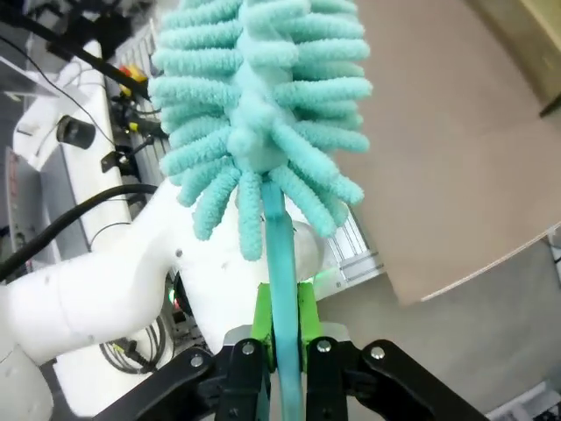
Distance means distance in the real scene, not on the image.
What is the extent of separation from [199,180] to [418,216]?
486mm

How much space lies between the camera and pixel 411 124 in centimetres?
52.4

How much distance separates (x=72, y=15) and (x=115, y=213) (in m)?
1.891

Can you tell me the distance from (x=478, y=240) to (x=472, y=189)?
0.298 feet

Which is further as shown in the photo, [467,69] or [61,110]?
[61,110]

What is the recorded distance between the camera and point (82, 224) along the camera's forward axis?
792 mm

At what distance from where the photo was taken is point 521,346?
1071 millimetres

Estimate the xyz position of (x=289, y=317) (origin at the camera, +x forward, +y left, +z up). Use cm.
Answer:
(11.1, -0.3, -3.7)

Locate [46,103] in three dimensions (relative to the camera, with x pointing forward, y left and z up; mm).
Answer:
(921, 887, 434)

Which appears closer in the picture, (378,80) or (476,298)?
(378,80)

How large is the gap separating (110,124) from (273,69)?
3.016ft

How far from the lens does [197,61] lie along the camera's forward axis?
89mm

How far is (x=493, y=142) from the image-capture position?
475 mm

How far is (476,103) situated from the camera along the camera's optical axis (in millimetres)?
488

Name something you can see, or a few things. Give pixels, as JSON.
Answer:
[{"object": "teal duster", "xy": [264, 105]}]

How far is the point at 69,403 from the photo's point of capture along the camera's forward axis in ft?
2.615

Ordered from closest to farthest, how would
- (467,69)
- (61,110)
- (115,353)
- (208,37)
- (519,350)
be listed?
(208,37) → (467,69) → (115,353) → (61,110) → (519,350)

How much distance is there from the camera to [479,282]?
117.5 cm
